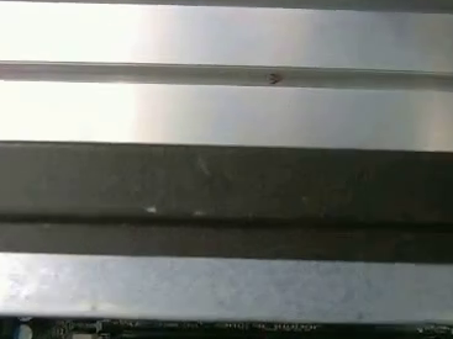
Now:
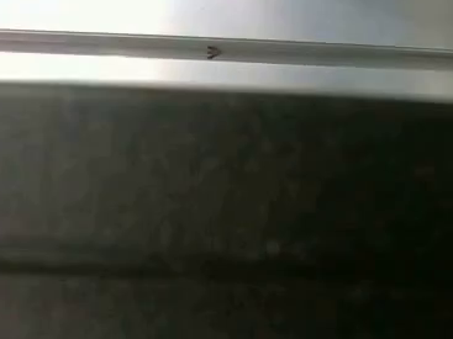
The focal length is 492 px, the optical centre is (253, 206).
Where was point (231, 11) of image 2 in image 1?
[290, 44]
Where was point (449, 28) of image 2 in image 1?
out of view
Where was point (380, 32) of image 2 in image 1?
[420, 60]
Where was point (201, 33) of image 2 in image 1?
[264, 63]
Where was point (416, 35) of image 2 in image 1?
[451, 61]
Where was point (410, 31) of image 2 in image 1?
[445, 58]
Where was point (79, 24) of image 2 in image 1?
[158, 56]
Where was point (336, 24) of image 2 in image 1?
[381, 53]
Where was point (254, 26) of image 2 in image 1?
[310, 56]
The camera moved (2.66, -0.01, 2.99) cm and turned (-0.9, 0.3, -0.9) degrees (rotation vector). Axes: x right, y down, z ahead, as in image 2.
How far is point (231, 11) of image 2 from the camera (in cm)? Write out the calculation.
Same point in image 1: (290, 44)
Lens distortion: small
Corrected for the turn = (290, 44) rotated by (0.9, -0.3, 0.9) degrees = (290, 36)
Disparity in x = 290 − 231 = 59 px
Pixels from centre = 290 − 253 = 37 px
Depth = (focal length × move right − pixels from centre × move ahead) / disparity = (492 × 2.66 − 37 × 2.99) / 59 = (1308.72 − 110.63) / 59 = 1198.09 / 59 = 20.3 cm
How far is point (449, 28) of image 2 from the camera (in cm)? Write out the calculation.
Same point in image 1: out of view, so can't triangulate
Estimated depth ≈ 20.2 cm
